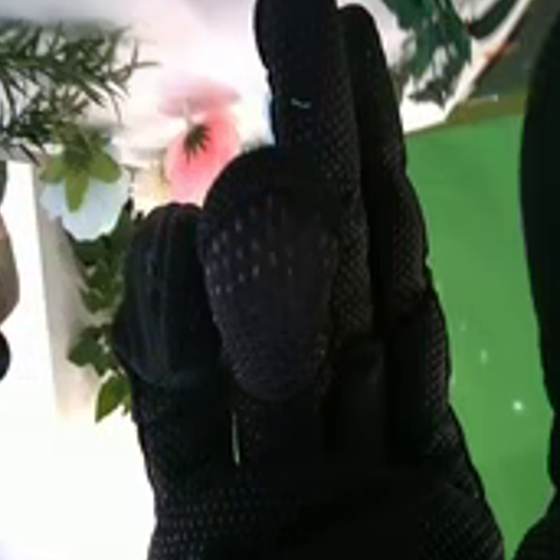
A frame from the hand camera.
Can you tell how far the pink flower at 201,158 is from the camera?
231 mm
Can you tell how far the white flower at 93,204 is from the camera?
234 mm
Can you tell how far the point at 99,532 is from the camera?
2953 mm
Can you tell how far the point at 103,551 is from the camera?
2964 mm
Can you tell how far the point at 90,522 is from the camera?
2878 mm
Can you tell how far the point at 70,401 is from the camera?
2776 mm
